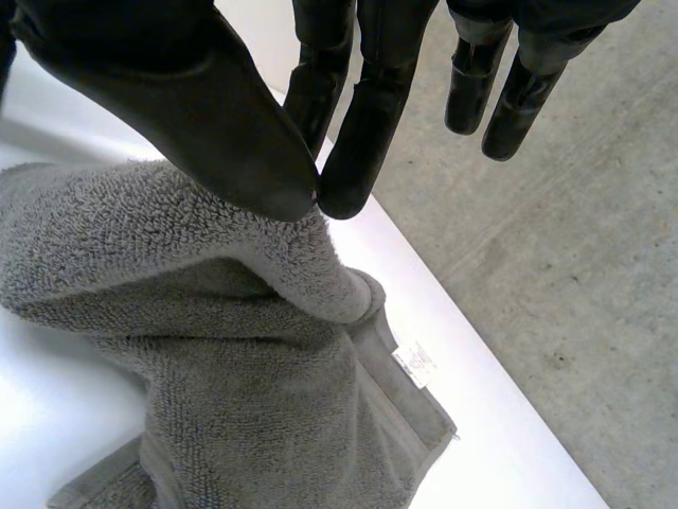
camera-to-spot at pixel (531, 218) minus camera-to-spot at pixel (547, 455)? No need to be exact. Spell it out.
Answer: ten centimetres
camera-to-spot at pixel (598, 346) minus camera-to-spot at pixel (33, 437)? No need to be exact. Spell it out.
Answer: thirty-one centimetres
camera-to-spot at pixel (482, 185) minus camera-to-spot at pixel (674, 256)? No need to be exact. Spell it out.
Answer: seventeen centimetres
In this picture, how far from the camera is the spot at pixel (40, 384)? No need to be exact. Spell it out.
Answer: twenty-eight centimetres
